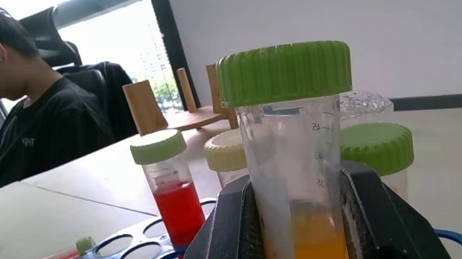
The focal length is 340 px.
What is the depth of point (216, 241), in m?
0.071
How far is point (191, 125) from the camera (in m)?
0.632
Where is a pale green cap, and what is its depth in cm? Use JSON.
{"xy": [157, 147], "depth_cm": 20.6}
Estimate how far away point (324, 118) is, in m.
0.083
